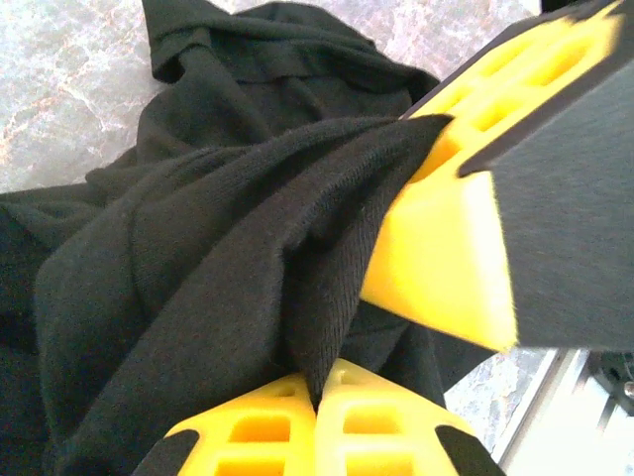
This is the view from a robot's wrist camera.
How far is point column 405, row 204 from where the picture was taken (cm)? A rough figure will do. approx. 7 cm
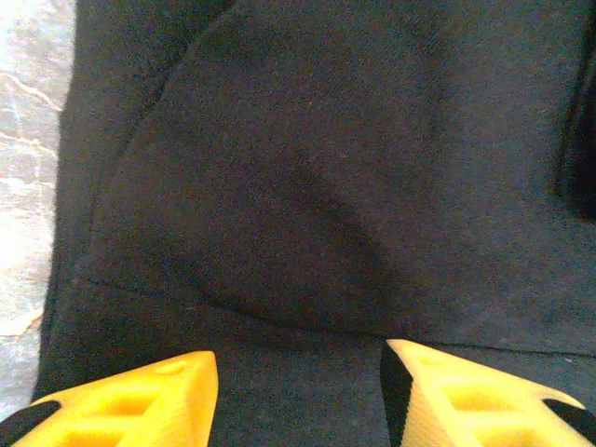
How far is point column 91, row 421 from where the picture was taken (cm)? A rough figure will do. approx. 6 cm
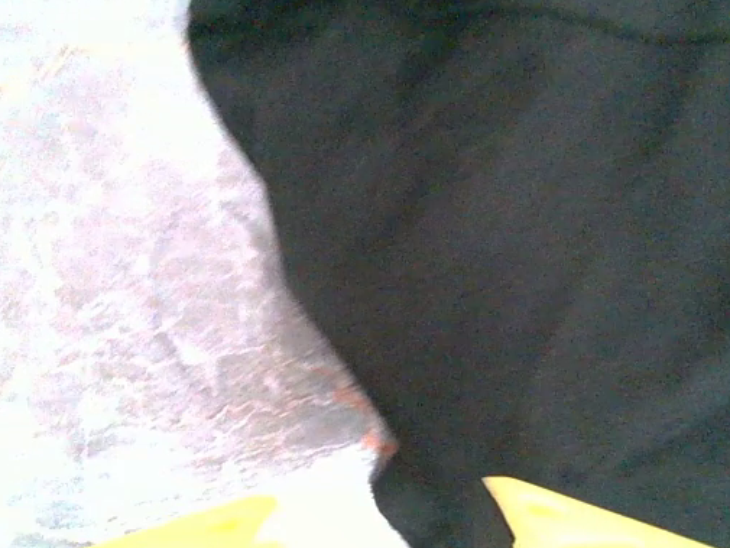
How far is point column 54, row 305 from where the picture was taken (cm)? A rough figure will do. approx. 14 cm
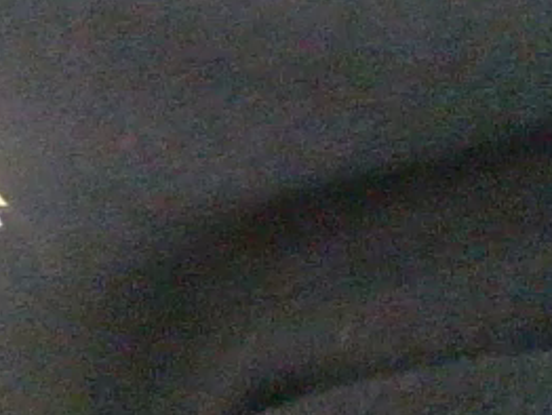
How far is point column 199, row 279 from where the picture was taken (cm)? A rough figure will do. approx. 11 cm
